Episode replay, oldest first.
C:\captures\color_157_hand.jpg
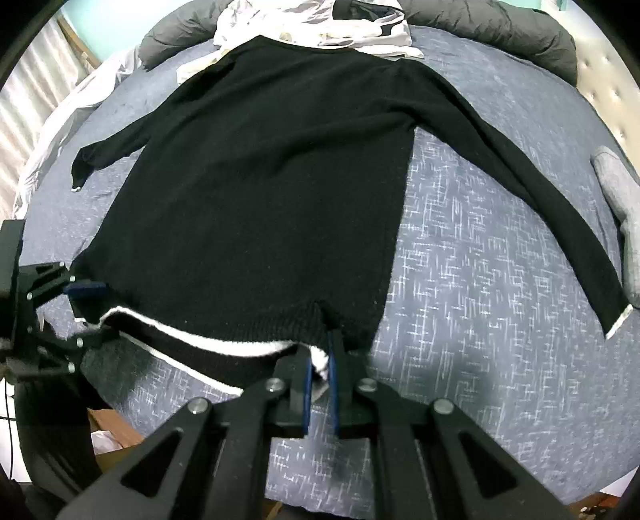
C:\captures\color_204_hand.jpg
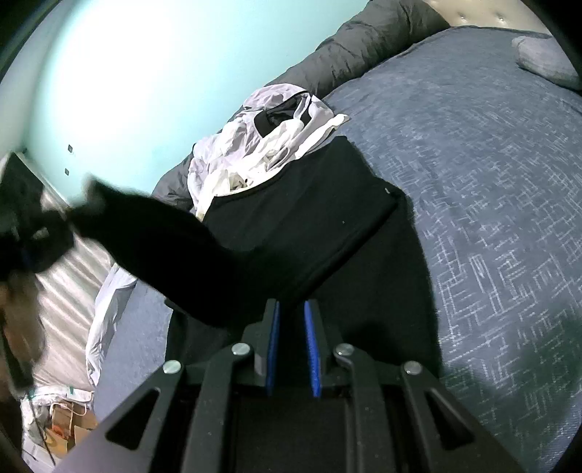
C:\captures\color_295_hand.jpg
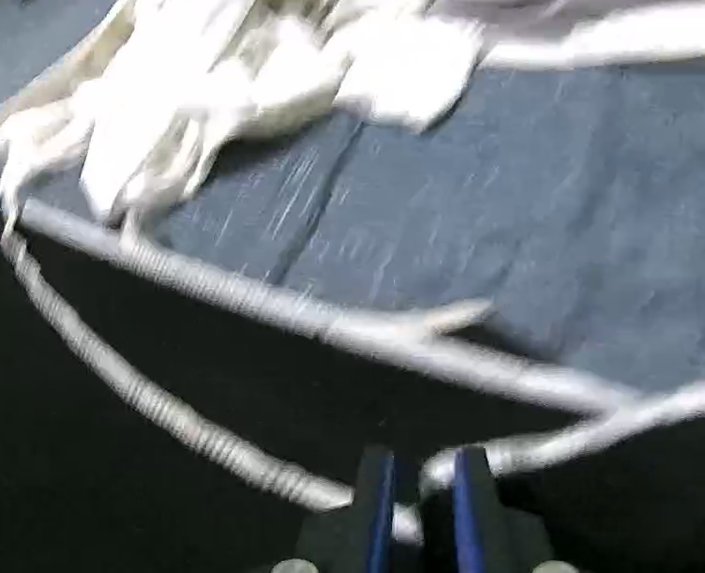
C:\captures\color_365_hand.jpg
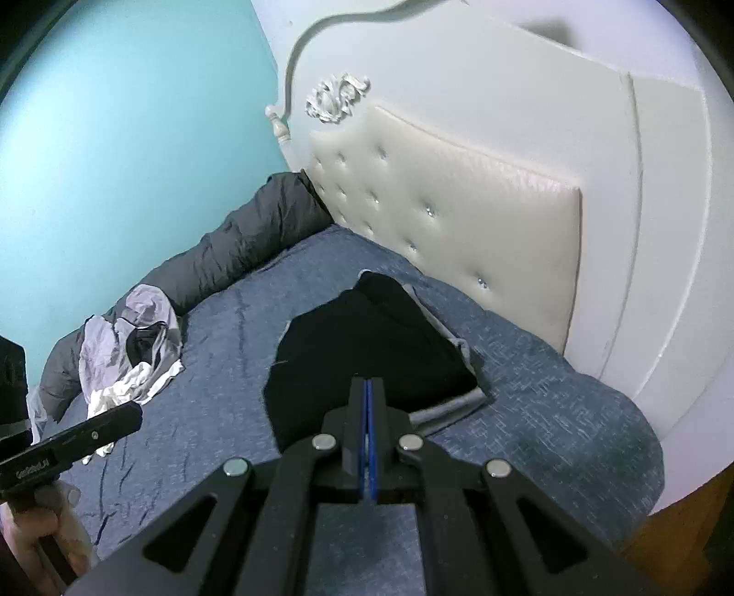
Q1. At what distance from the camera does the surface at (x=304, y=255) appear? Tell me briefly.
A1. The camera depth at the surface at (x=304, y=255) is 84cm.

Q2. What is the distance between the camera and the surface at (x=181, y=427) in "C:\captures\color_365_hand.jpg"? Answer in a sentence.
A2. The distance from the camera to the surface at (x=181, y=427) in "C:\captures\color_365_hand.jpg" is 46cm.

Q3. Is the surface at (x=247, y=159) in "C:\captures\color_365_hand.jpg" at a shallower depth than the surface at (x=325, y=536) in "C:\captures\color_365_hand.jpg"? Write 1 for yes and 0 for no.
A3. 0

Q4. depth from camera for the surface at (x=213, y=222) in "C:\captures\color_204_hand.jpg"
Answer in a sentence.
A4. The camera sees the surface at (x=213, y=222) in "C:\captures\color_204_hand.jpg" at a depth of 43cm.

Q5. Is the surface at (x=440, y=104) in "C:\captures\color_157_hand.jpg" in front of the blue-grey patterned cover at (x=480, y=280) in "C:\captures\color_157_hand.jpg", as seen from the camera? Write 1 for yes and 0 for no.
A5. 0

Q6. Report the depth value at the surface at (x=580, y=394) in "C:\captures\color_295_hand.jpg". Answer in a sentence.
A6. Measured from the camera, the surface at (x=580, y=394) in "C:\captures\color_295_hand.jpg" is 16cm away.

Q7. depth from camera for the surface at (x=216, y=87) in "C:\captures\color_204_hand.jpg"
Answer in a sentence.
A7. Looking through the camera, the surface at (x=216, y=87) in "C:\captures\color_204_hand.jpg" is about 87cm away.

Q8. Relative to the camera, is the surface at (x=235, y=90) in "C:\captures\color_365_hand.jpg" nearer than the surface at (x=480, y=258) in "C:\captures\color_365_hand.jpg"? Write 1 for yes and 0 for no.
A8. 0

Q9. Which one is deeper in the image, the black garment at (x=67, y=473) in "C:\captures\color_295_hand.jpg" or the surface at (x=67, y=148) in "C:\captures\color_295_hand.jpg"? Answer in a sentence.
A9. Between the black garment at (x=67, y=473) in "C:\captures\color_295_hand.jpg" and the surface at (x=67, y=148) in "C:\captures\color_295_hand.jpg", the one that lies farther from the camera is the surface at (x=67, y=148) in "C:\captures\color_295_hand.jpg".

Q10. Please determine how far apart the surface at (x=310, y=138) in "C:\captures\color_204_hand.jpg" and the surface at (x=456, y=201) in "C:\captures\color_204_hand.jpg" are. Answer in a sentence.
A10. The surface at (x=310, y=138) in "C:\captures\color_204_hand.jpg" and the surface at (x=456, y=201) in "C:\captures\color_204_hand.jpg" sit about 35cm from each other.

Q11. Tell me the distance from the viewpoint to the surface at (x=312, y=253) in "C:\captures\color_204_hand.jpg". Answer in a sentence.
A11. The range from the camera to the surface at (x=312, y=253) in "C:\captures\color_204_hand.jpg" is 22cm.

